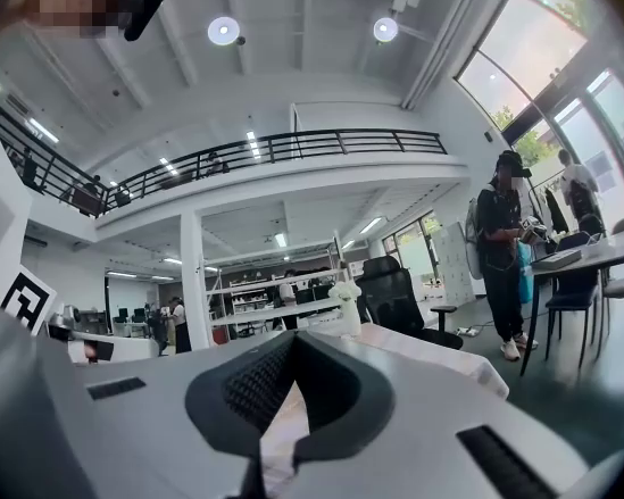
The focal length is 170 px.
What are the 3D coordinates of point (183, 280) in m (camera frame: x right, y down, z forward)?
(-1.684, 0.416, 1.902)

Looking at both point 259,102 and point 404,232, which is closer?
point 259,102

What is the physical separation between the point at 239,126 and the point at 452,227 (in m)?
6.096

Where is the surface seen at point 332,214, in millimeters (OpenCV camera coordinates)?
(488, -831, 4001)

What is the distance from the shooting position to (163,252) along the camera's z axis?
12.575ft

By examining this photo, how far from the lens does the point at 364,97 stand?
3.201 meters

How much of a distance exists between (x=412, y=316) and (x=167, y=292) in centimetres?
698.2

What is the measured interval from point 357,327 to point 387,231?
541.5 centimetres

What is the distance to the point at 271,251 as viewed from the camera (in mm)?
2256

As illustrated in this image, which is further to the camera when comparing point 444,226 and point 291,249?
point 444,226

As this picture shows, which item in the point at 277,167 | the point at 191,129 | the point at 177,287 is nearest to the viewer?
the point at 277,167

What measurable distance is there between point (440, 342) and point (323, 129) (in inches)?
145.65

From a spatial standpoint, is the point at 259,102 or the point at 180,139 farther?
the point at 180,139

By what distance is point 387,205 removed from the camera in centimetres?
400.5

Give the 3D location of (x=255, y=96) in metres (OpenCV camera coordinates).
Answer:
(-1.194, -3.396, 2.888)

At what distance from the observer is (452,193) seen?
3113 millimetres

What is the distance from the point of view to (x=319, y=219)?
415.6 centimetres

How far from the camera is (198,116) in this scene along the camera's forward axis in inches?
107.70

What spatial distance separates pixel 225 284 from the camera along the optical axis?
20.549 feet

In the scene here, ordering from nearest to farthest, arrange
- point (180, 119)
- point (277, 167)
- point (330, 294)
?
1. point (330, 294)
2. point (277, 167)
3. point (180, 119)

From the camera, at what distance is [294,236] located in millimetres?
4925

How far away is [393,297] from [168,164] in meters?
4.093

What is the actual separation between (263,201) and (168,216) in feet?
4.865
